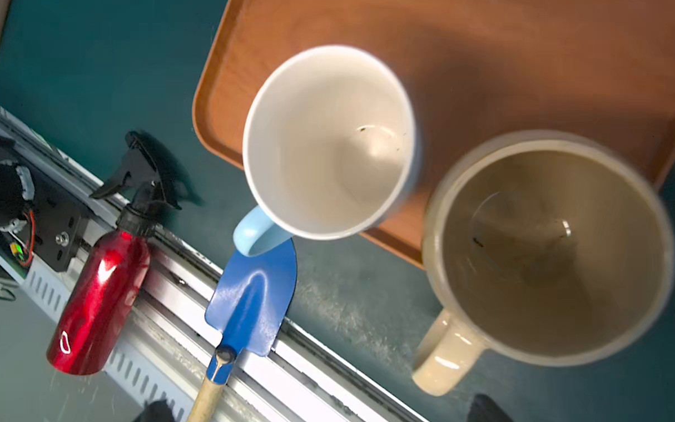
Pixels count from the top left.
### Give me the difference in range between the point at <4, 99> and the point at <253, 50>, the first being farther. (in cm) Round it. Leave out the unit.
10

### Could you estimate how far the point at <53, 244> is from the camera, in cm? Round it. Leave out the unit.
36

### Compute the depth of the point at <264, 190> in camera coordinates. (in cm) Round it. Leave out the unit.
18

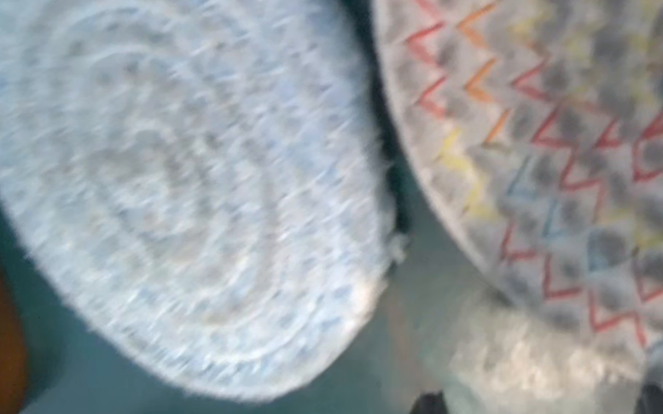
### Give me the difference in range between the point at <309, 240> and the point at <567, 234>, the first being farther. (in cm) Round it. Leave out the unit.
3

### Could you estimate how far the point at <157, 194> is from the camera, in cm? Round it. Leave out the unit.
14

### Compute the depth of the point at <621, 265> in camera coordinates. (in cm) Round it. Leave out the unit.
8

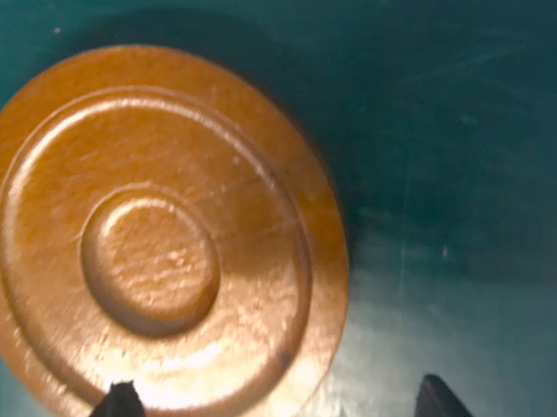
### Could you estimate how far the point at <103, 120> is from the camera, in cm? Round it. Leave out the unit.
12

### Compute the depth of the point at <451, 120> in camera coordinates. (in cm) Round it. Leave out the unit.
11

